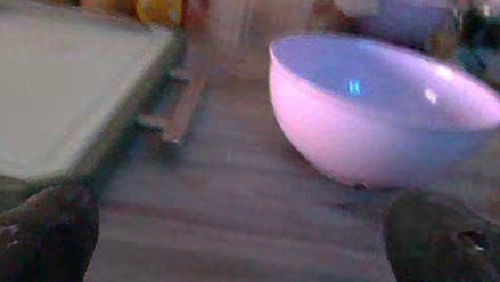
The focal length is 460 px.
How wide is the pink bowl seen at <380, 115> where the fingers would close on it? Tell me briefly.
In reality, the pink bowl seen at <380, 115> is 116 millimeters wide.
